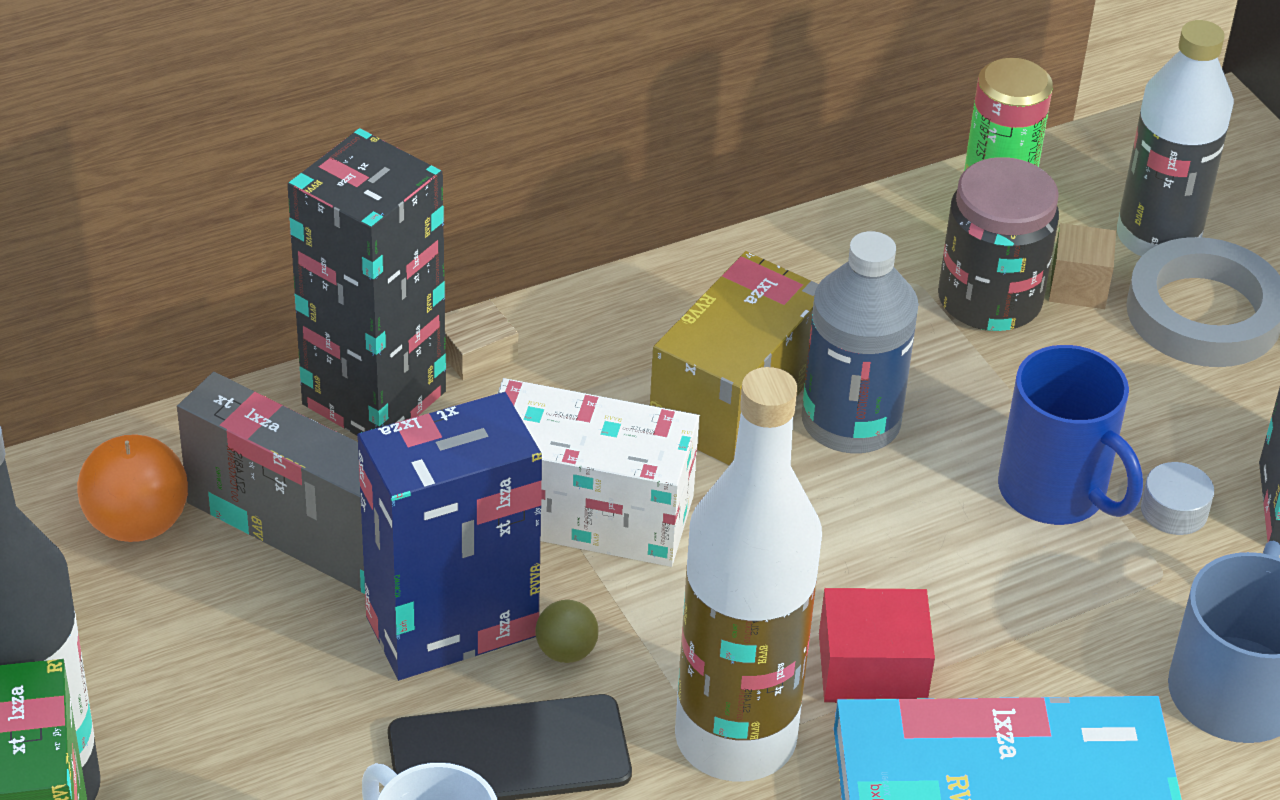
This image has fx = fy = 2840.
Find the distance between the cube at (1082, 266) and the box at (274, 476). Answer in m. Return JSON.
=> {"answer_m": 0.61}
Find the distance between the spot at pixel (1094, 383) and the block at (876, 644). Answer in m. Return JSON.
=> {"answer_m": 0.26}
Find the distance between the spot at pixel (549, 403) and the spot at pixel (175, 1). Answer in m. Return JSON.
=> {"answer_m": 0.41}
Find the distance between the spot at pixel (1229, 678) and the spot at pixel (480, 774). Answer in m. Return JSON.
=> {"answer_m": 0.46}
